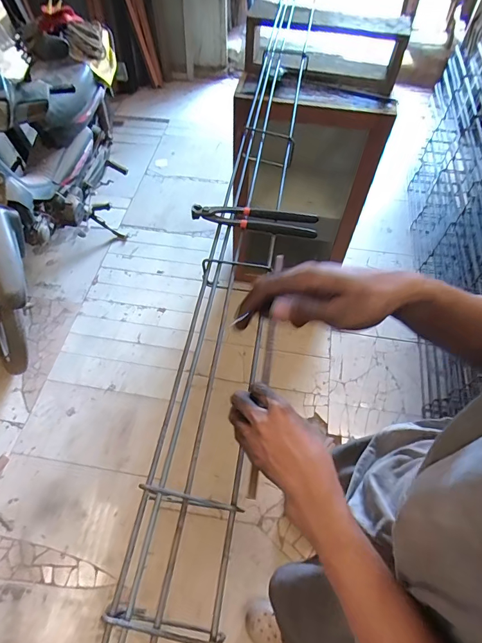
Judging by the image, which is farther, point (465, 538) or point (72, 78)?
point (72, 78)

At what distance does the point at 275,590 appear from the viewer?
0.722 metres

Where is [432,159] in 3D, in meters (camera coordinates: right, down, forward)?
(1.188, -1.008, 2.316)

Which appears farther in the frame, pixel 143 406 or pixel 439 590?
pixel 143 406

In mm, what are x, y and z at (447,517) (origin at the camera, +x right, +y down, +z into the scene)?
(166, 157, 299)

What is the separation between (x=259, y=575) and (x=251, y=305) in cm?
125.3

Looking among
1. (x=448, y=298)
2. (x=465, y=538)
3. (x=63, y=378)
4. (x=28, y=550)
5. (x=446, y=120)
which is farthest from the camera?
(x=446, y=120)

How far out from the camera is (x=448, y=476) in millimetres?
306

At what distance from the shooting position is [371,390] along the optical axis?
1.658 m

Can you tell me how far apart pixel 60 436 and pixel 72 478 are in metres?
0.180

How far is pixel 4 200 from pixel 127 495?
3.727 feet

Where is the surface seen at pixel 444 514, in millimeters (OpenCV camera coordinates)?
(165, 156, 302)

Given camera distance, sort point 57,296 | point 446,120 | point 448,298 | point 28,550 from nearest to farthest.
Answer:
point 448,298
point 28,550
point 57,296
point 446,120

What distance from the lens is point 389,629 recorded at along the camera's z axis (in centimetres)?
29.5

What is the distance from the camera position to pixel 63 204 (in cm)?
178.8

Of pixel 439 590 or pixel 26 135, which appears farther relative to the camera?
pixel 26 135

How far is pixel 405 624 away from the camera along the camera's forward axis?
0.297 meters

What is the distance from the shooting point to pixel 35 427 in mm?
1513

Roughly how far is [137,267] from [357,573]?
74.11 inches

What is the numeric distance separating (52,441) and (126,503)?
1.300 feet

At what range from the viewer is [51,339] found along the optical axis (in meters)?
1.747

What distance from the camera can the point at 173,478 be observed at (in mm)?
1418

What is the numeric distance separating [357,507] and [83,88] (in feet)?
6.930
